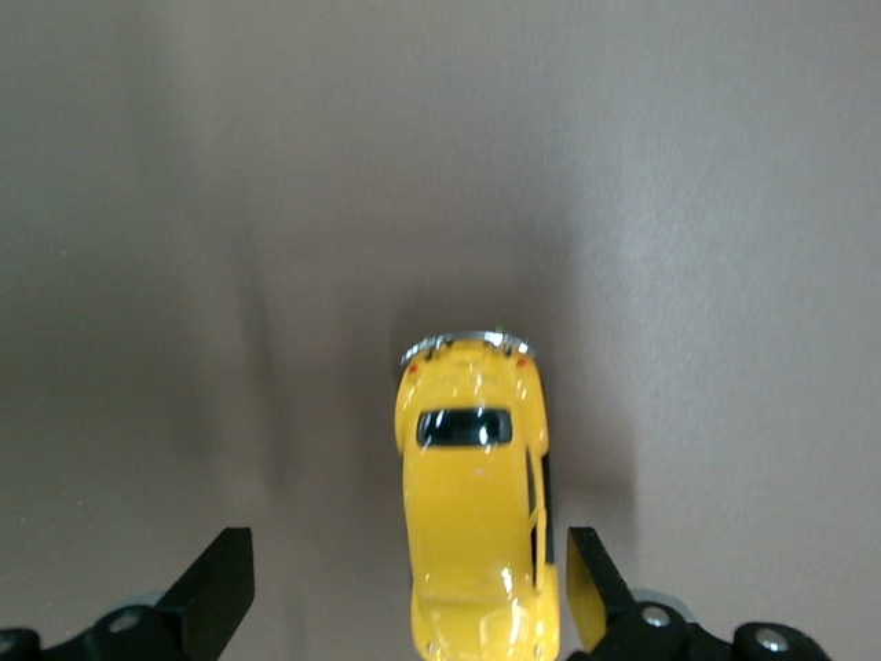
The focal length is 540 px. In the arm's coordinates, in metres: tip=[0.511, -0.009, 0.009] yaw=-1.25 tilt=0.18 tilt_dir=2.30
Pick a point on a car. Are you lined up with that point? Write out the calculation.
Car: pixel (478, 512)
Where the gripper would land: (418, 521)
Gap right in the image ≈ 0.023 m
Gap up in the image ≈ 0.023 m
Image right, in the arm's axes = (cos(yaw), sin(yaw)) = (cos(-1.25), sin(-1.25)) = (0.315, -0.949)
Image up, in the arm's axes = (-sin(yaw), cos(yaw)) = (0.949, 0.315)
Move = gap right * image right + gap up * image up = 0.023 * (0.315, -0.949) + 0.023 * (0.949, 0.315) = (0.029, -0.015) m
New position = tip + move = (0.511, -0.009) + (0.029, -0.015) = (0.540, -0.024) m
Length of the move = sqrt(0.029^2 + (-0.015)^2) = 0.033 m
Lined up (within 0.02 m)? 0.033 >= 0.02, so no
